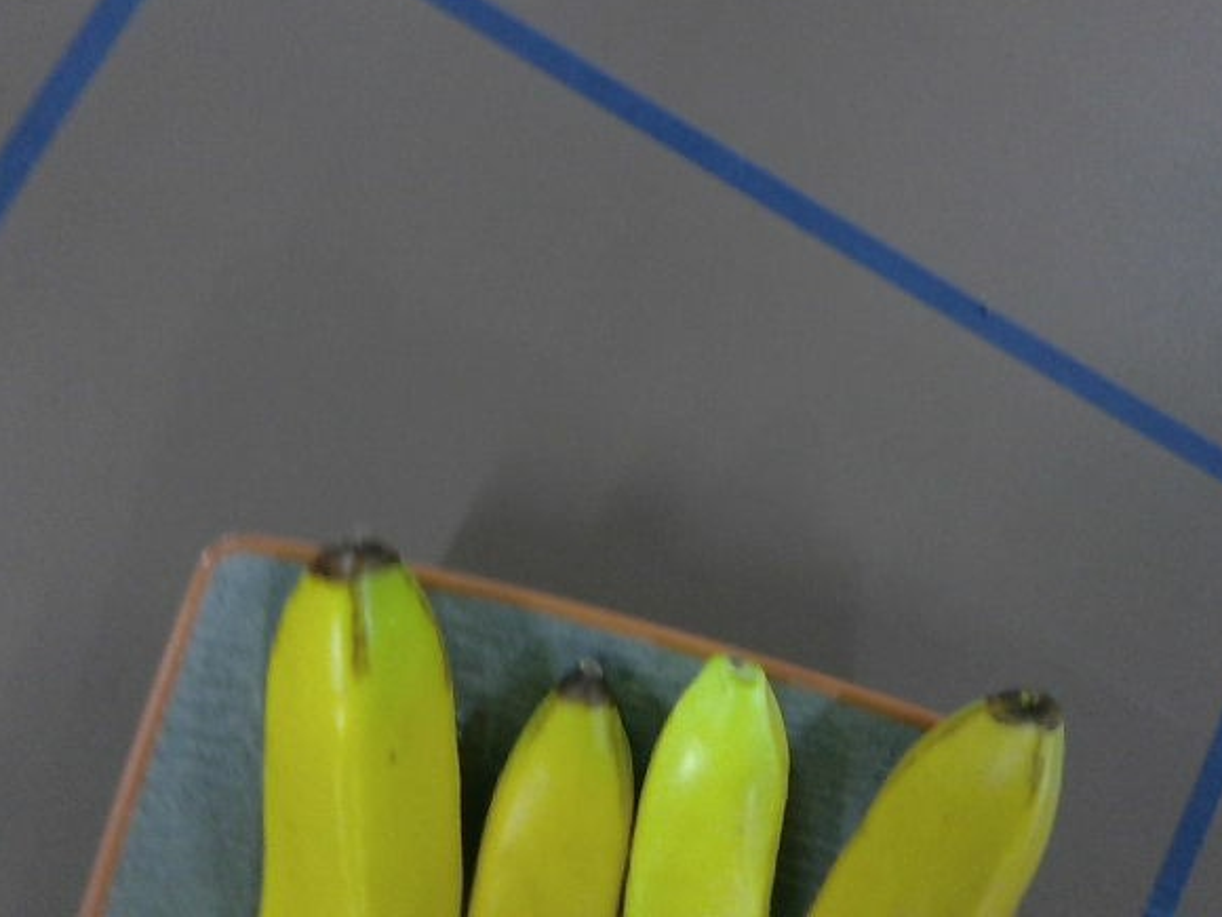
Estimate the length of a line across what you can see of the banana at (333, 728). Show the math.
Real span ≈ 3.7 cm
Endpoints: (266, 728), (456, 728)
Apparent span = 456 − 266 = 190 px
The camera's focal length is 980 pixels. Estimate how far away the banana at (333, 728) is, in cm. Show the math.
Distance from the camera = focal length × real span / apparent span = 980 × 3.7 / 190 = 19.1 cm
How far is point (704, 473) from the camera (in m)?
0.30
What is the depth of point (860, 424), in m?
0.30
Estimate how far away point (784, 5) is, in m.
0.31
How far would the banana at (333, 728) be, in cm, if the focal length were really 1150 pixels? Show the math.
Distance from the camera = focal length × real span / apparent span = 1150 × 3.7 / 190 = 22.4 cm
